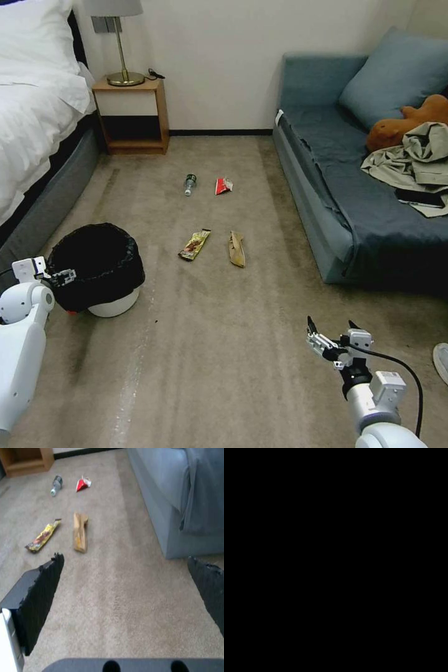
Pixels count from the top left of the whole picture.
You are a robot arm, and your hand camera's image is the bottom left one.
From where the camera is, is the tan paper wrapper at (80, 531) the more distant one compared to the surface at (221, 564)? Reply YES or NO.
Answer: YES
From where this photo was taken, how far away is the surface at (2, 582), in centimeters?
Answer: Approximately 61.8 cm.
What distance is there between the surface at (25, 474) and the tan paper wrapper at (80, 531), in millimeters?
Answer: roughly 1220 mm
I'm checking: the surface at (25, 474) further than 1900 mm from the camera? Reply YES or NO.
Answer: NO
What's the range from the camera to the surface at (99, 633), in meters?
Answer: It's about 0.438 m away.
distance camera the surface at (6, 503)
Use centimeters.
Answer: About 112.3 cm.
